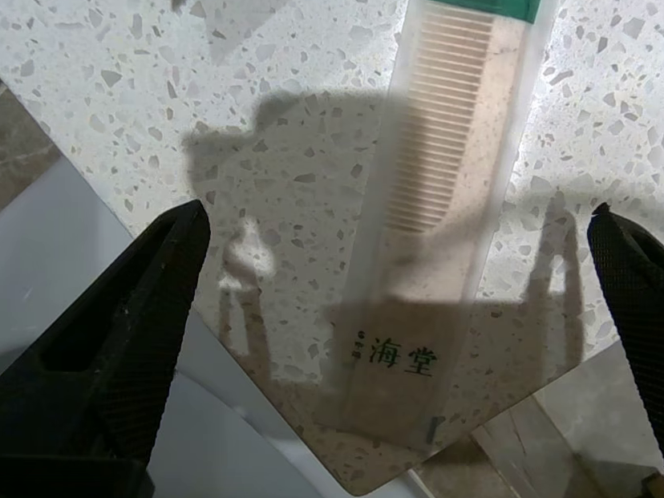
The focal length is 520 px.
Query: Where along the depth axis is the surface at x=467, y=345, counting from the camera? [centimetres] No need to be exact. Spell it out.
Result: sixteen centimetres
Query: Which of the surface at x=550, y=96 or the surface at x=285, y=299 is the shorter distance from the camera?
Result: the surface at x=550, y=96
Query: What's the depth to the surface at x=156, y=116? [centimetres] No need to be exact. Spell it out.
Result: fifteen centimetres
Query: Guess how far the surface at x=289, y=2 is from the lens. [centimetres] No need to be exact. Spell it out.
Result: fourteen centimetres
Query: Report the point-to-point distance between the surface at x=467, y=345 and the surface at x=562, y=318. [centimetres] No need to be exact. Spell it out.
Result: three centimetres
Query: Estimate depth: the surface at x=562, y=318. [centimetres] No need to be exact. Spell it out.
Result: fifteen centimetres
